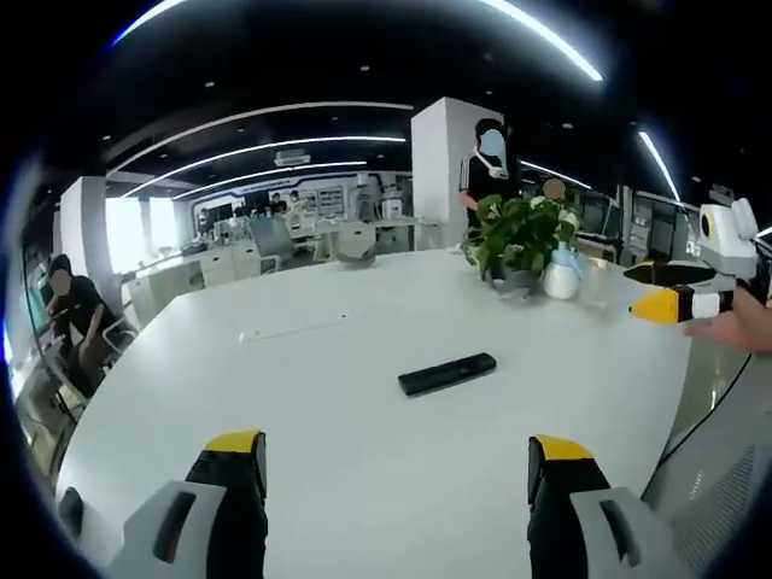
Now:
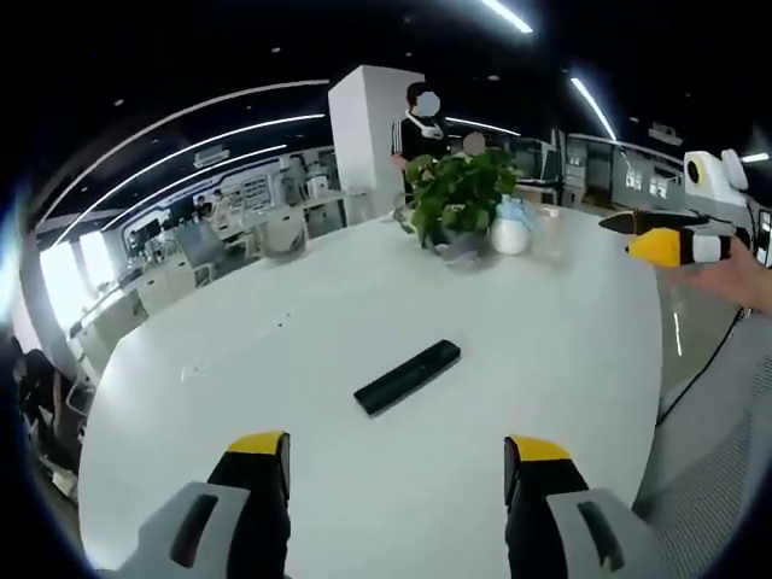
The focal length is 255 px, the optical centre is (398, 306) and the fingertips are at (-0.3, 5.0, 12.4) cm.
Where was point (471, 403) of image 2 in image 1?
[497, 406]
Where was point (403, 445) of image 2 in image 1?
[431, 425]
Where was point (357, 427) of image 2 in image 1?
[395, 405]
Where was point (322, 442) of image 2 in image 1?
[360, 410]
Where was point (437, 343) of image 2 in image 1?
[478, 354]
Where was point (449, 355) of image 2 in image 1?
[486, 365]
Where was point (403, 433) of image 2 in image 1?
[433, 416]
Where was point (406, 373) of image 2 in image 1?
[446, 371]
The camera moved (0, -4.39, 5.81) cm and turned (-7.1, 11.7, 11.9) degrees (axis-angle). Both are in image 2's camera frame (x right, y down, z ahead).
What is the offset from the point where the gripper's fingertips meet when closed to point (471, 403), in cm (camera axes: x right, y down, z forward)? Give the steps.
Match in image 1: (497, 406)
Lens distortion: significant, but it mostly cancels in the depth
Without the rotation = (497, 406) rotated by (7.1, -11.7, -11.9) degrees = (452, 351)
Shift in y = 351 - 403 = -52 px
Pixels from centre = 351 - 306 = 45 px
Depth = (focal length × move down - pixels from centre × move ahead) / shift = (255 × (-4.39) - 45 × 5.81) / (-52) = (-1119.45 - 261.45) / (-52) = -1380.9 / (-52) = 26.6 cm
Right of the camera ≈ 8.2 cm
Down from the camera ≈ 10.9 cm
Offset = (right, down, depth) - fingertips = (8.2, 10.9, 26.6) - (-0.3, 5.0, 12.4) = (8.5, 5.9, 14.2) cm
Between the fingers? no
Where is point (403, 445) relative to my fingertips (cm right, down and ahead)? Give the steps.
Match in image 1: (431, 425)
Lens distortion: too large to triangulate
Estimated depth ≈ 23.8 cm
Right of the camera ≈ 0.6 cm
Down from the camera ≈ 14.5 cm
Offset = (right, down, depth) - fingertips = (0.6, 14.5, 23.8) - (-0.3, 5.0, 12.4) = (0.9, 9.5, 11.4) cm
Between the fingers? no
